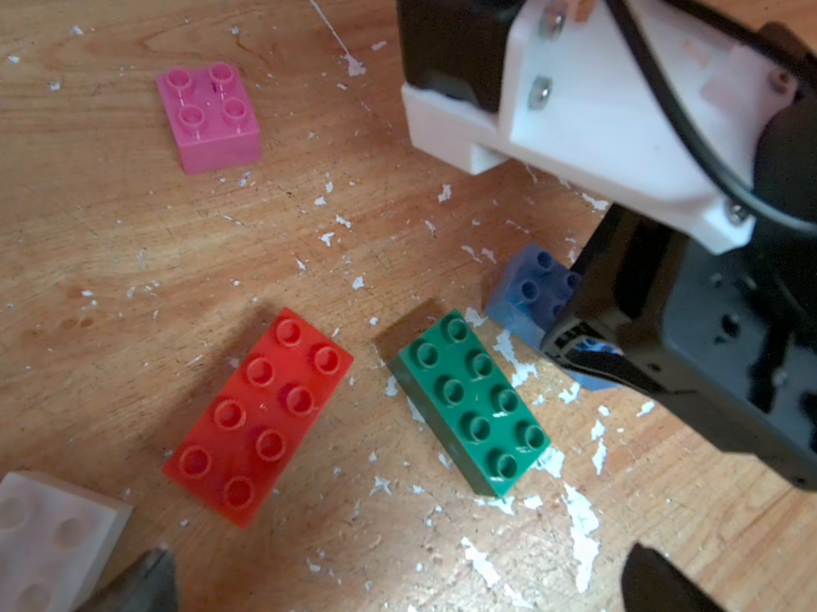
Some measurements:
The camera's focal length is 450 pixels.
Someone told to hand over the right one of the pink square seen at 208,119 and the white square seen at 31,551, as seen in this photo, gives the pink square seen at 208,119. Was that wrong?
No.
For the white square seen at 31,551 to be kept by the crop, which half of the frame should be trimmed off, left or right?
Right.
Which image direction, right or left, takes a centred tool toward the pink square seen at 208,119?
Left.
